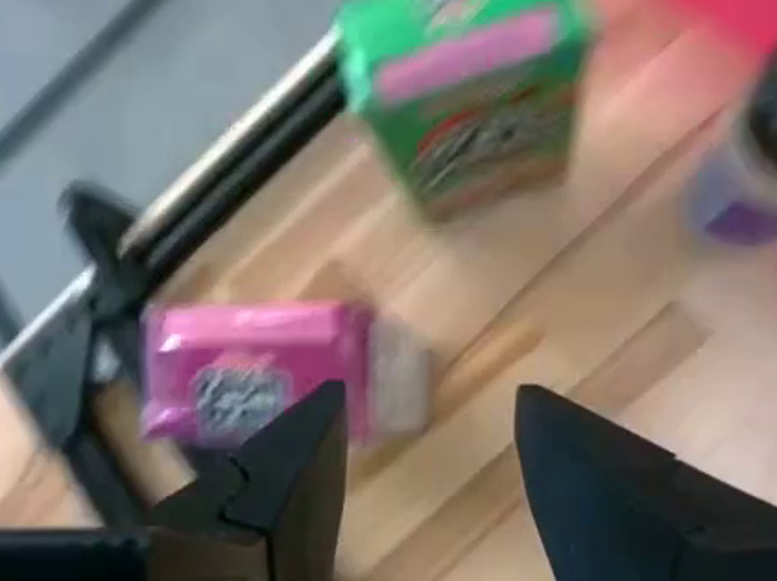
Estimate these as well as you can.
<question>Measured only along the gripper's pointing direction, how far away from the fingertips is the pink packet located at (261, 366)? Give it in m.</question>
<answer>~0.058 meters</answer>
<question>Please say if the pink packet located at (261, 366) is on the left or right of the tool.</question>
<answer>Left</answer>
